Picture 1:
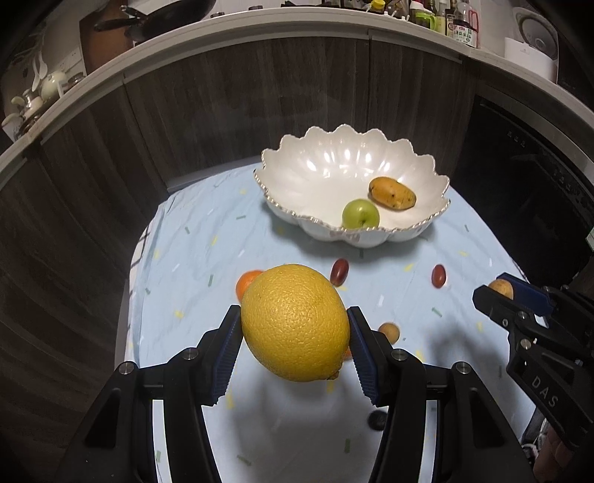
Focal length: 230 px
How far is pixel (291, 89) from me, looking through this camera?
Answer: 43.9 cm.
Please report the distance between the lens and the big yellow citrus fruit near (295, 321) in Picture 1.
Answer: 8.9 cm.
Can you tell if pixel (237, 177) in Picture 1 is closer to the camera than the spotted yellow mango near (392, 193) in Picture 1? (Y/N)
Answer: N.
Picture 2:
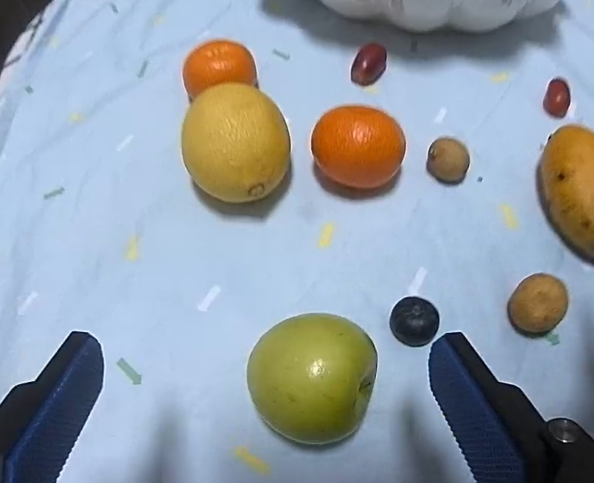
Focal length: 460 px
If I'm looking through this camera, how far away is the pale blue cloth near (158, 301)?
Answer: 20.7 cm.
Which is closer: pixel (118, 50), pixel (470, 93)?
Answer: Pixel (470, 93).
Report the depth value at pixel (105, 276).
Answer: 21.4 cm.
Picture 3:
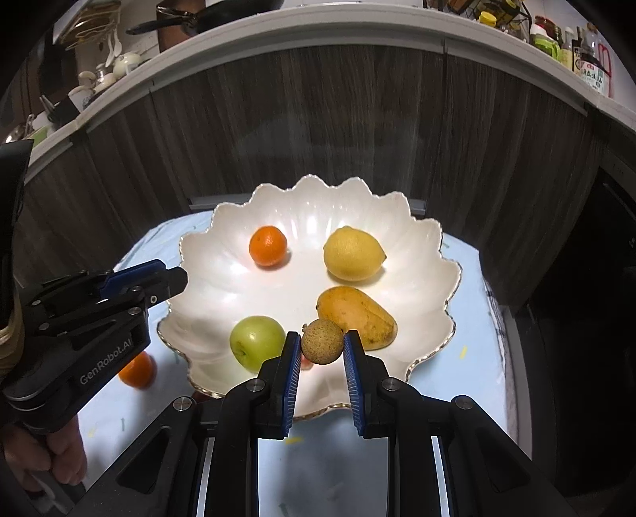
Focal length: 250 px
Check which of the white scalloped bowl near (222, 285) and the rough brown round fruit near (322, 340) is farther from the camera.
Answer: The white scalloped bowl.
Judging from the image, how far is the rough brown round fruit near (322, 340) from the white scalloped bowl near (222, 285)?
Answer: 19.4 cm.
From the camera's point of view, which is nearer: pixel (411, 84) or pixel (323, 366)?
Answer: Pixel (323, 366).
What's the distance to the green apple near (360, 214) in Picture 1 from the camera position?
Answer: 26.1 cm.
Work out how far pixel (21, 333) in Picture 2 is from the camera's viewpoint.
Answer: 19.7 cm.
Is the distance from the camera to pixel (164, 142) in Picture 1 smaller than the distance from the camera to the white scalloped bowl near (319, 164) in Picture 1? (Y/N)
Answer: N.
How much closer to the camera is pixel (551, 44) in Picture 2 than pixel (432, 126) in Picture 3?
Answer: 5.7 cm.
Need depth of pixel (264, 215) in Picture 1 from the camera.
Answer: 33.9 cm.
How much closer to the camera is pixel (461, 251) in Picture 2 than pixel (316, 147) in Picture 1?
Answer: 17.6 cm.
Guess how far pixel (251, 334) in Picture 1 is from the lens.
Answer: 9.5 cm.
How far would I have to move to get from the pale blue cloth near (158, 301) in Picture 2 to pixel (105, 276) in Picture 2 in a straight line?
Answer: 3.3 cm.
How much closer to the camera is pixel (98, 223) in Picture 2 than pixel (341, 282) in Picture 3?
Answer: 3.8 cm.
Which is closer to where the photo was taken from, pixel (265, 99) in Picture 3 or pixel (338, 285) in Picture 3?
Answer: Pixel (338, 285) in Picture 3.
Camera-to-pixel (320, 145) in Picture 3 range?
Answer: 41.8 cm.
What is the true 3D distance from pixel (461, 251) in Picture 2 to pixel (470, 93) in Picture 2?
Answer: 11.6 cm.
